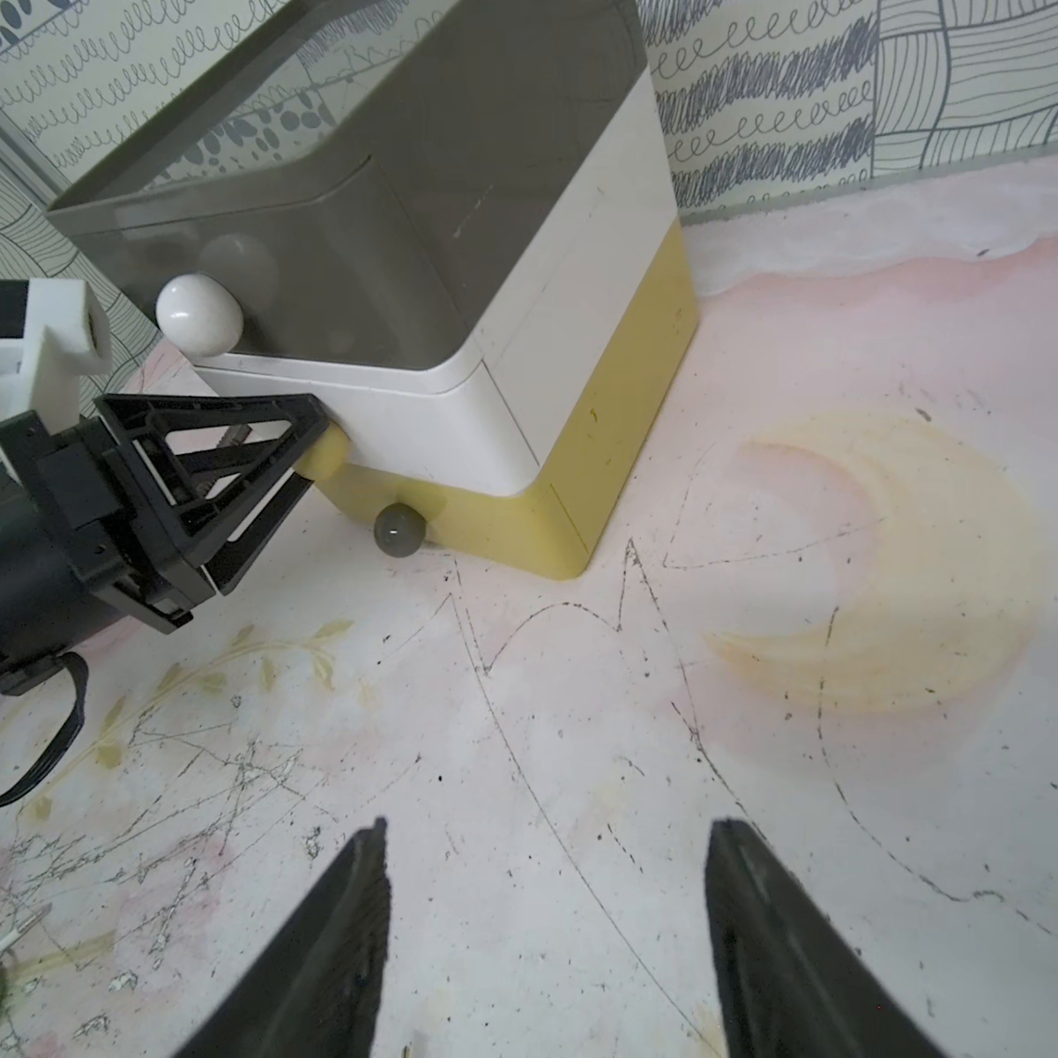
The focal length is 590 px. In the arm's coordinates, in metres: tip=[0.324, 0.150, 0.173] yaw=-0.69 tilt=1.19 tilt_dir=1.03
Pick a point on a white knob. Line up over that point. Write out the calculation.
White knob: at (197, 316)
Where the gripper would land: (705, 964)
Gap right in the image ≈ -0.129 m
Gap up in the image ≈ 0.170 m
Image right, in the arm's axes = (cos(yaw), sin(yaw)) = (cos(-0.69), sin(-0.69)) = (0.771, -0.637)
Image up, in the arm's axes = (-sin(yaw), cos(yaw)) = (0.637, 0.771)
Move = gap right × image right + gap up × image up = -0.129 × (0.771, -0.637) + 0.170 × (0.637, 0.771) = (0.009, 0.213) m
New position = tip + move = (0.324, 0.150) + (0.009, 0.213) = (0.333, 0.363) m
Length of the move = √(0.009² + 0.213²) = 0.213 m
Lined up before moving (within 0.02 m)? 0.213 ≥ 0.02, so no
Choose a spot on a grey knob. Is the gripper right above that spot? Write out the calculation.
Grey knob: at (397, 529)
Where the gripper would land: (705, 964)
Gap right in the image ≈ -0.126 m
Gap up in the image ≈ 0.178 m
Image right, in the arm's axes = (cos(yaw), sin(yaw)) = (cos(-0.69), sin(-0.69)) = (0.771, -0.637)
Image up, in the arm's axes = (-sin(yaw), cos(yaw)) = (0.637, 0.771)
Move = gap right × image right + gap up × image up = -0.126 × (0.771, -0.637) + 0.178 × (0.637, 0.771) = (0.016, 0.217) m
New position = tip + move = (0.324, 0.150) + (0.016, 0.217) = (0.340, 0.367) m
Length of the move = √(0.016² + 0.217²) = 0.218 m
Lined up (within 0.02 m)? 0.218 ≥ 0.02, so no
